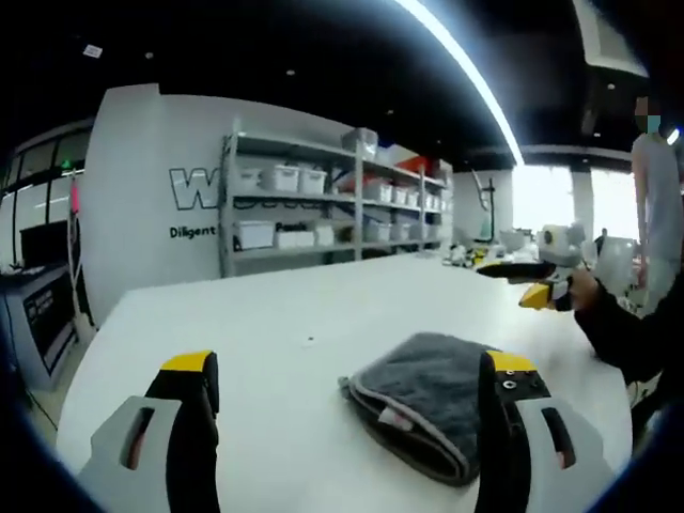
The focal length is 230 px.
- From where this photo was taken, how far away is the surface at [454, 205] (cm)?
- From the viewpoint of this photo, the surface at [454, 205] is 580.0 centimeters away.
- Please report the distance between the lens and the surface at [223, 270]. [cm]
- Seen from the camera, the surface at [223, 270] lies at a depth of 228.0 centimeters.
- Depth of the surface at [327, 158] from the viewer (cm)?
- The camera is separated from the surface at [327, 158] by 267.4 centimeters.
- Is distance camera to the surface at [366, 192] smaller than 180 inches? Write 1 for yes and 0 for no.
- 1
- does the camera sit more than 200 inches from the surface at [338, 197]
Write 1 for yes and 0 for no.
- 0
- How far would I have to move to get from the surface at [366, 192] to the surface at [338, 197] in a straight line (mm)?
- distance from the surface at [366, 192] to the surface at [338, 197] is roughly 857 millimeters
